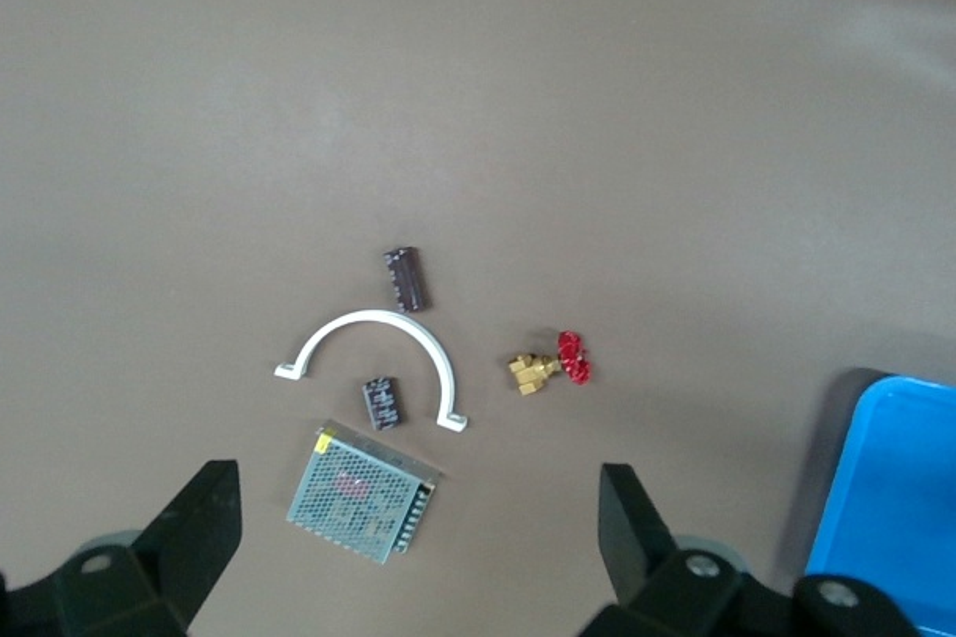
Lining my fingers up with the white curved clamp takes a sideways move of 2 millimeters right.
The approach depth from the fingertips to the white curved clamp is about 428 millimeters.
